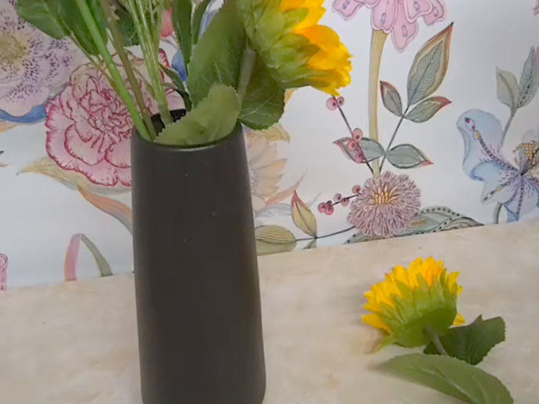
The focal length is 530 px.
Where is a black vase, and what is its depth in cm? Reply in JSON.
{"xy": [191, 187], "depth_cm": 30.6}
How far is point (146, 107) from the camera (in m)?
0.318
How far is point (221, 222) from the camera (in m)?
0.321
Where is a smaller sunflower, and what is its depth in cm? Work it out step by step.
Location: (411, 302)
Edge pixels: (375, 326), (457, 279)
Size in the image = √((457 - 375)² + (326 - 279)²) = 95 px
Real size ≈ 8.1 cm
Depth = focal length · real size / size in the image = 530 · 8.1 / 95 = 45.2 cm
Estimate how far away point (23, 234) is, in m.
0.549
